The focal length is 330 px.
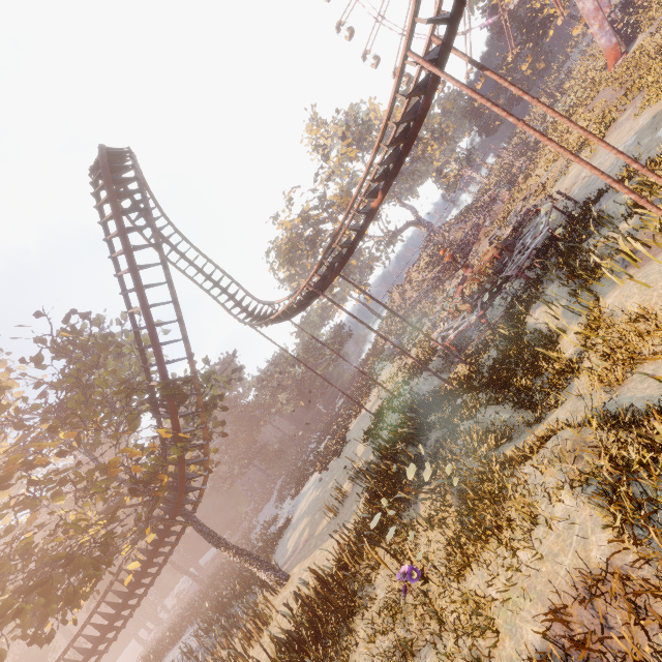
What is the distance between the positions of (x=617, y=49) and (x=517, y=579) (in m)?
51.5

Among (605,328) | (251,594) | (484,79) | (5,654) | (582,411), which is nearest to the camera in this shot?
(582,411)

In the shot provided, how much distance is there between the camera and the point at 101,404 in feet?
50.6

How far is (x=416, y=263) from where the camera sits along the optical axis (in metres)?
56.1

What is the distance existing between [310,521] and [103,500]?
14510 mm

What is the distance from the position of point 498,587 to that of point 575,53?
88067 millimetres

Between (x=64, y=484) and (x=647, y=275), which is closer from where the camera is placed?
(x=647, y=275)

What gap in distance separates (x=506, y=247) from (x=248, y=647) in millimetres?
27924

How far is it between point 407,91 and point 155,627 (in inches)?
5225

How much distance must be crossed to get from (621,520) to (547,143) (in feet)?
31.3

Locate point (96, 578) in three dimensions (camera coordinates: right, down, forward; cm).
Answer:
(-920, 972, 1299)

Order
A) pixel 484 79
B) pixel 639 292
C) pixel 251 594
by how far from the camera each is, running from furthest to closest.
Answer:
pixel 484 79 → pixel 251 594 → pixel 639 292

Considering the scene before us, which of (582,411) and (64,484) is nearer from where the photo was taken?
(582,411)

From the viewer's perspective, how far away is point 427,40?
36.0 ft

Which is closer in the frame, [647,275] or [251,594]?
[647,275]

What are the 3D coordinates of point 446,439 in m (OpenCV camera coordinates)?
(3.86, 3.62, 11.09)

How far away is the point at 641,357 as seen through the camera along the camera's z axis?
841cm

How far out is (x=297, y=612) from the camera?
11.5 m

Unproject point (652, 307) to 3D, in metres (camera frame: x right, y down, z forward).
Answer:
(8.14, -0.59, 8.39)

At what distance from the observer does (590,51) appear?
52375mm

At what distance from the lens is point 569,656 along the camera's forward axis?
4.29m

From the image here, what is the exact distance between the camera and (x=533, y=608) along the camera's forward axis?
16.9 ft

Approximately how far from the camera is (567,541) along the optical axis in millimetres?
5359
